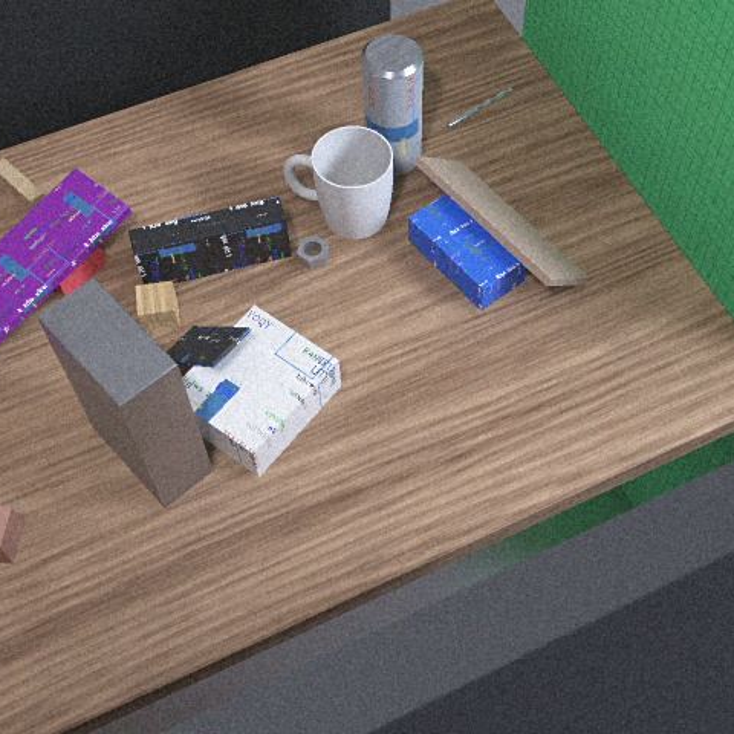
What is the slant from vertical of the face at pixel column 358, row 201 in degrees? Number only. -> 1
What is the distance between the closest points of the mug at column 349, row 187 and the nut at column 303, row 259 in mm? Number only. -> 18
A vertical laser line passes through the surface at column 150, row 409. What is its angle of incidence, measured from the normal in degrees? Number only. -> 90
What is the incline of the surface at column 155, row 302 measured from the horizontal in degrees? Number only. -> 0
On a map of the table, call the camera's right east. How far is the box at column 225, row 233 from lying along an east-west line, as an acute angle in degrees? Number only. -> 15
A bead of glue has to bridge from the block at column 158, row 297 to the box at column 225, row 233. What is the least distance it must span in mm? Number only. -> 15
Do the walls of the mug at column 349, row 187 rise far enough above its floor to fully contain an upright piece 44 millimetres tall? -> yes
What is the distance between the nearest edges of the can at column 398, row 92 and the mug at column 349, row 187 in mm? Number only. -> 15
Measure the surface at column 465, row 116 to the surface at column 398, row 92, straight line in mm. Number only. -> 146
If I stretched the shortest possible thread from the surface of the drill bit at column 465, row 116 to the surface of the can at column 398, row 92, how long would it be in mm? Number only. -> 38
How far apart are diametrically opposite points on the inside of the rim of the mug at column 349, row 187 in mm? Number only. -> 67
